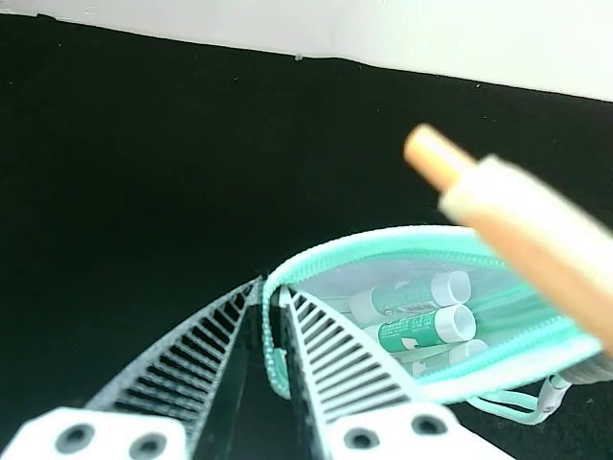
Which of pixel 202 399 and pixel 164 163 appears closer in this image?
pixel 202 399

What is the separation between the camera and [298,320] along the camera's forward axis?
0.118 metres

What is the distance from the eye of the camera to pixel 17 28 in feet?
1.215

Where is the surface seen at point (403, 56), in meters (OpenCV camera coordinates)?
(0.082, -0.147, 0.368)

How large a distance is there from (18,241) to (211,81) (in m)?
0.192

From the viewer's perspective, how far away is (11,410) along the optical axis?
0.293 metres

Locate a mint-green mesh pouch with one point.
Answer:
[384, 233]

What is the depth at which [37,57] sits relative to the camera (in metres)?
0.363

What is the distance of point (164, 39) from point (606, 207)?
15.13 inches

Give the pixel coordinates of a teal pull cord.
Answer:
[522, 404]

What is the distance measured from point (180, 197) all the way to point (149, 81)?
0.347 feet

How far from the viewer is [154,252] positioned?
324 mm

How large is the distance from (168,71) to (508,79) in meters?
0.285

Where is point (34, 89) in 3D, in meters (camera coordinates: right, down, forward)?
(-0.223, -0.115, 0.356)

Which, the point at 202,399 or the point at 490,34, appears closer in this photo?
the point at 202,399

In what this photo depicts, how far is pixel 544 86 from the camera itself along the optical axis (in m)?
0.364

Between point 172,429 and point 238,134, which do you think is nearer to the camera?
point 172,429

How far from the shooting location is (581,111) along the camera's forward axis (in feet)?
1.176

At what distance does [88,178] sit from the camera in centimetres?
33.8
